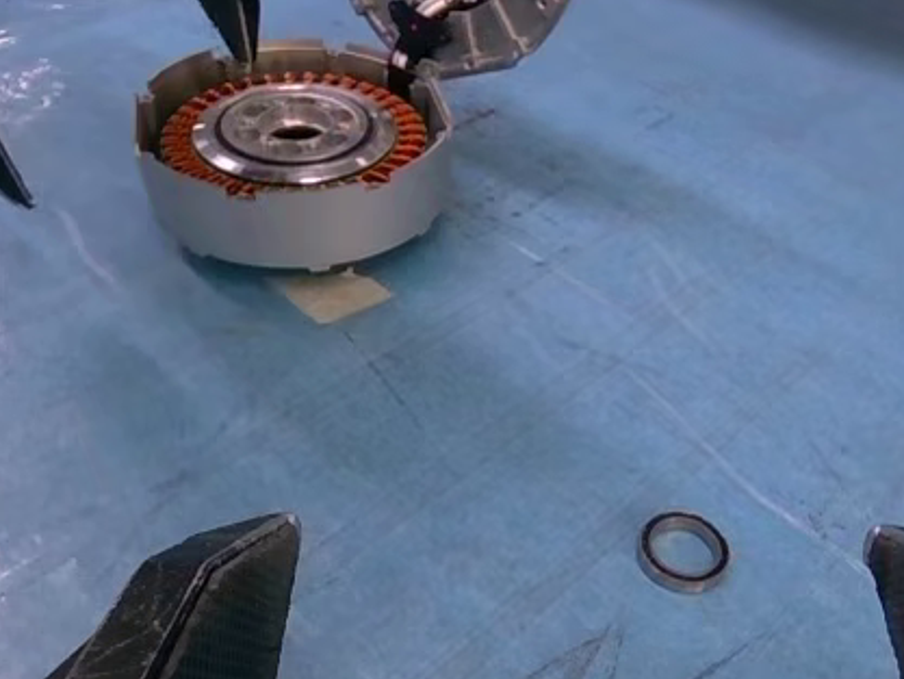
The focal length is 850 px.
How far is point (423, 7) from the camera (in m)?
0.263
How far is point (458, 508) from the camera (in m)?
0.199
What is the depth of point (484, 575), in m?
0.187
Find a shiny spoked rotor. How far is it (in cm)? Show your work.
Pixel: (265, 131)
Edges: (162, 145), (421, 119)
Span in pixels = √((421 - 162)² + (145 - 119)²) = 260 px
True span ≈ 7.8 cm
Distance = focal length · true span / span in pixels = 850 · 7.8 / 260 = 25.5 cm
